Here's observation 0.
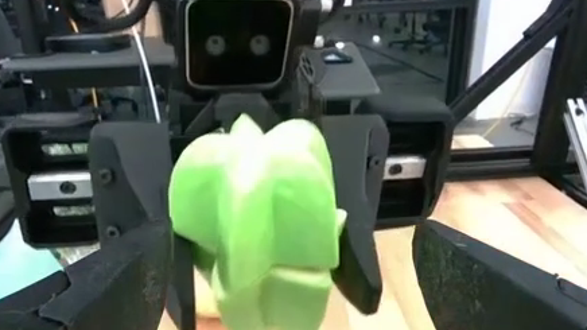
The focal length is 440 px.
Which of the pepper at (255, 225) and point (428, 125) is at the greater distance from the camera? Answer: point (428, 125)
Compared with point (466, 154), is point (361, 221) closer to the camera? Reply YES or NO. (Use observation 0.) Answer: YES.
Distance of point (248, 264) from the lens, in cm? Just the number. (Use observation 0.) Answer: 11.0
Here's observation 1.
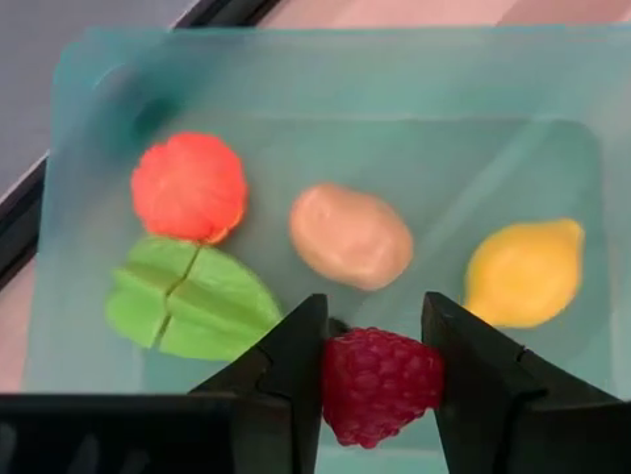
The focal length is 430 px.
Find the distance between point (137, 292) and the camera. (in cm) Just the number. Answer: 18.0
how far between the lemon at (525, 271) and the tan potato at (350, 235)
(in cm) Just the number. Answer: 6.8
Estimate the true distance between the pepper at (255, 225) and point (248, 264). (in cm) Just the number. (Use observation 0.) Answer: 1.1
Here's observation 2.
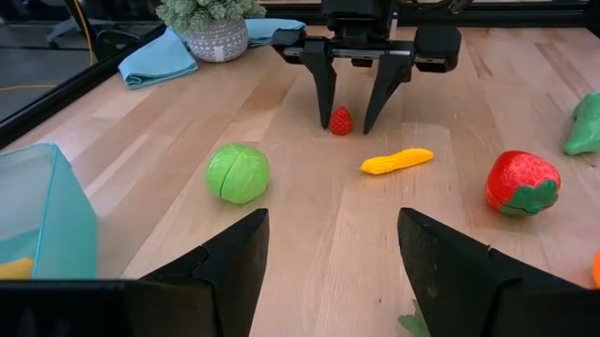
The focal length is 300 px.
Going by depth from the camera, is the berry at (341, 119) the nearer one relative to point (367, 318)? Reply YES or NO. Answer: NO.
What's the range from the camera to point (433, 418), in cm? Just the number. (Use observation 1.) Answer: 20.0
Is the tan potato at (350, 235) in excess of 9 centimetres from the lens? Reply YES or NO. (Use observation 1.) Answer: YES.
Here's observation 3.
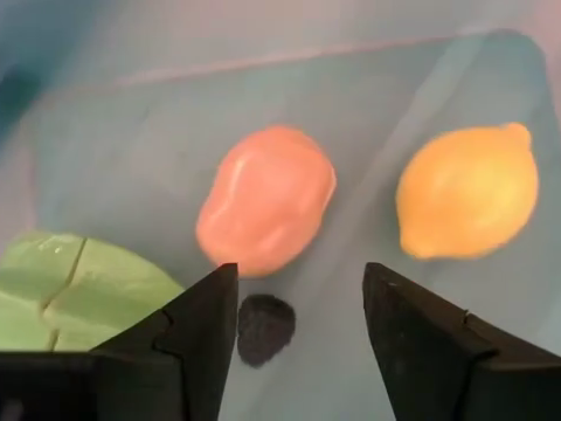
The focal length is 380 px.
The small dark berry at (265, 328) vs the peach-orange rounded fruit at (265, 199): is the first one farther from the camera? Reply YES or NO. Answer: YES.
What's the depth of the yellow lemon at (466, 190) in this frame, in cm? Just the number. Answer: 11.9
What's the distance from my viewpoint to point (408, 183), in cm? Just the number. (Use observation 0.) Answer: 21.8
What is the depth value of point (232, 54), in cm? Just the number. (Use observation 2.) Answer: 45.7
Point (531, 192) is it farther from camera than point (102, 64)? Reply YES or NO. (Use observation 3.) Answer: NO.
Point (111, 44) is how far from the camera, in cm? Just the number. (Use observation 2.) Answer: 51.3
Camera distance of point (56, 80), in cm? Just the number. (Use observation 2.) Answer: 245.0
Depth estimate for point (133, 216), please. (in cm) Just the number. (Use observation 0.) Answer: 16.2
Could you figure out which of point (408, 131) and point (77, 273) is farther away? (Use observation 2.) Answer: point (408, 131)
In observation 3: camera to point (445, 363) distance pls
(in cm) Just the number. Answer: 6.5
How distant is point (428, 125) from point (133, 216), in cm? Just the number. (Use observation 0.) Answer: 13.5
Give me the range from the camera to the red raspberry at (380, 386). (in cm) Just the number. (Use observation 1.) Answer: 8.0
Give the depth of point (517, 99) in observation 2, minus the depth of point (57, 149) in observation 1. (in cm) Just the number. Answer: 17.0
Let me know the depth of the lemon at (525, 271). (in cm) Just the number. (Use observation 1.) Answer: 15.4
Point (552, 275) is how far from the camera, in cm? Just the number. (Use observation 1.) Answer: 15.3
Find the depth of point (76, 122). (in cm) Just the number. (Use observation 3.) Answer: 16.7
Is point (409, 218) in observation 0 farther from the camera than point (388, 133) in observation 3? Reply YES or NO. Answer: YES.
